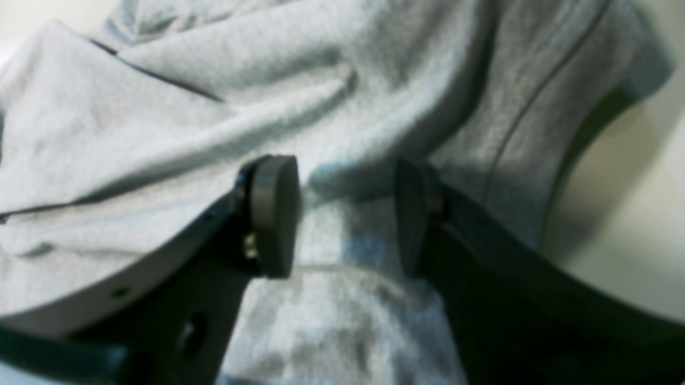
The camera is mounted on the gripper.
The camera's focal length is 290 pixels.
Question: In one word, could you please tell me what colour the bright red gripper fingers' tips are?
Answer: Black

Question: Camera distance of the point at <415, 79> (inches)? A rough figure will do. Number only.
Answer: 4

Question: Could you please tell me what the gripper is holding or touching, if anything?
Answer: The gripper doesn't appear to be holding anything, though its open fingers are over or against the grey fabric.

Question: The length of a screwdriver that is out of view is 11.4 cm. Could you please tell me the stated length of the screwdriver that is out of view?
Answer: The screwdriver's stated length is 11.4 cm.

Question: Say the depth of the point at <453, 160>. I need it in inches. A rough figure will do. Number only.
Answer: 5

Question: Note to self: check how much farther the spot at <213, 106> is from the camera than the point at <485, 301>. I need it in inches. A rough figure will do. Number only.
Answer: 3

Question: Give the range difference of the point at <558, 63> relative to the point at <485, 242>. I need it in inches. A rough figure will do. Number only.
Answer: 1

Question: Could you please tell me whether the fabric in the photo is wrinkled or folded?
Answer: Yes, the fabric has visible folds and wrinkles.

